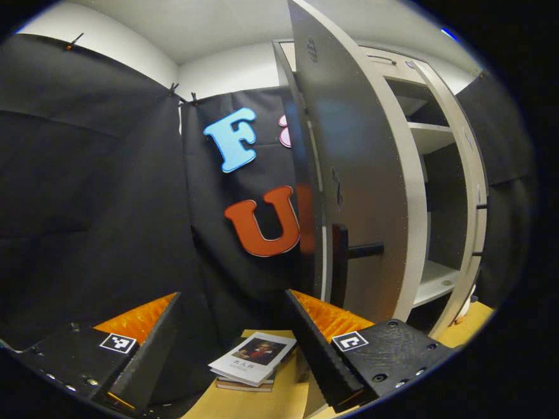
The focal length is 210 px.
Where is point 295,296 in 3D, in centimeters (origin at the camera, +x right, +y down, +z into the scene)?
(1.6, 7.5, 14.3)

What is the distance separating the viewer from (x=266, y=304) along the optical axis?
919mm

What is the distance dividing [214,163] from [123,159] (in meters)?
0.428

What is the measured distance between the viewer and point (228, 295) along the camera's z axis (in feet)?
2.932

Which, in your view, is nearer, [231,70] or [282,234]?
[282,234]

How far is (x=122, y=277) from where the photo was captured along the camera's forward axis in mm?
479

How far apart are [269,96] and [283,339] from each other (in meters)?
1.201

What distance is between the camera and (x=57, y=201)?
0.289 meters

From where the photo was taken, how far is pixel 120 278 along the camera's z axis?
0.472 metres

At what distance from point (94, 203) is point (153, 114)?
0.516 m

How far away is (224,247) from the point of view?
886 millimetres

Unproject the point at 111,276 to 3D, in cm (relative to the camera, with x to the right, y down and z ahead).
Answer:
(-50.8, 25.2, 44.3)

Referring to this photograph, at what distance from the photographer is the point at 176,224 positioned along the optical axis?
0.767m

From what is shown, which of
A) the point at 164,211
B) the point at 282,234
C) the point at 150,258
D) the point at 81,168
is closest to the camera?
the point at 81,168

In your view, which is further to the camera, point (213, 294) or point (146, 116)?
point (213, 294)

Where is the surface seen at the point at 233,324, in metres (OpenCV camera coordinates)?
(-0.202, 0.696, 0.899)

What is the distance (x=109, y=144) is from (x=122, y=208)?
10.17 inches

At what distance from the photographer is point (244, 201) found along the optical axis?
0.881 meters

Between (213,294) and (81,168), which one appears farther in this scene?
(213,294)

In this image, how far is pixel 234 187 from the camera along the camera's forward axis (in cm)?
88.5

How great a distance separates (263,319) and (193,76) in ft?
6.981

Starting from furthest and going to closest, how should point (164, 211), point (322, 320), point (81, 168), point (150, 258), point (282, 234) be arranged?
1. point (282, 234)
2. point (164, 211)
3. point (150, 258)
4. point (81, 168)
5. point (322, 320)

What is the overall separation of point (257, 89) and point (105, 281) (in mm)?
1173
